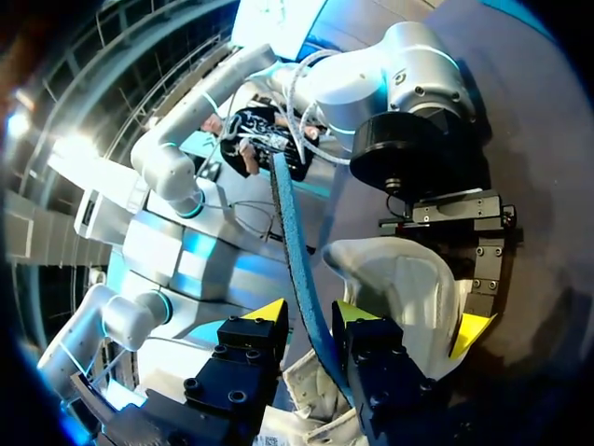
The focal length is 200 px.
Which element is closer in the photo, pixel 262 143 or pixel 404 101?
pixel 404 101

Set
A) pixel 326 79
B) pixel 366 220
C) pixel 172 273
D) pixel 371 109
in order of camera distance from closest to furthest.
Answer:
pixel 326 79
pixel 371 109
pixel 366 220
pixel 172 273

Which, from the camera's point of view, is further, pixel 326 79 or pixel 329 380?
pixel 326 79

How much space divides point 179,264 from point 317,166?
3.306 ft

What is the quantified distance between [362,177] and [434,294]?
0.092 meters

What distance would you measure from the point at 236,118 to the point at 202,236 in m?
0.951

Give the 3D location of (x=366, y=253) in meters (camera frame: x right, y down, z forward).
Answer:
(0.037, 0.016, 0.098)

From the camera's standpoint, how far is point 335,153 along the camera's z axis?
1308mm

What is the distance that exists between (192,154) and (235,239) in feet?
6.949

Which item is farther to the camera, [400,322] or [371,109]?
[371,109]

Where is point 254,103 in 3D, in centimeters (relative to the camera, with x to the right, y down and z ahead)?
(-64.8, -173.4, 242.4)

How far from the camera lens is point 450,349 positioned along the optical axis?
7.8 centimetres

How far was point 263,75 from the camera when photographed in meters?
0.418

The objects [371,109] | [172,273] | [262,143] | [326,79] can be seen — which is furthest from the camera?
[262,143]

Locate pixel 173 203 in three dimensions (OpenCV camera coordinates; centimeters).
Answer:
(-39.6, -6.3, 53.9)

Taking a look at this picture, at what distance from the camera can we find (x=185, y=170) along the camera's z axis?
395 millimetres

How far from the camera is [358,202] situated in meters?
0.366

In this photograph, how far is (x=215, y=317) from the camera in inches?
25.48

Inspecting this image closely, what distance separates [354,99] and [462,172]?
0.169 meters

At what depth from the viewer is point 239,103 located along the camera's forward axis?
7.966ft

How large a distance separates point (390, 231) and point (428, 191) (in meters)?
0.062

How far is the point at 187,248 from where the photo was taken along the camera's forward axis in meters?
0.555

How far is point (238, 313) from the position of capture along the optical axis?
2.380 ft
